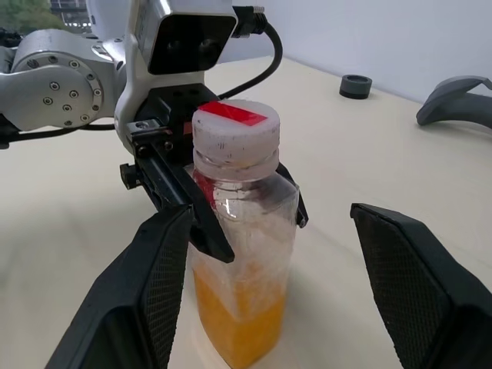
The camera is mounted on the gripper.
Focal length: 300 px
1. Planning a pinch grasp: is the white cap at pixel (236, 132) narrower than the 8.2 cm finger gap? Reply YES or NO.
YES
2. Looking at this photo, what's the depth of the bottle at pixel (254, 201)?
It's 13.2 cm away.
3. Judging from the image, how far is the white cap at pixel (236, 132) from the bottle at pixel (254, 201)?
Just about 3.2 cm.
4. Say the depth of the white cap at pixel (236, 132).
I'd estimate 11.8 cm.
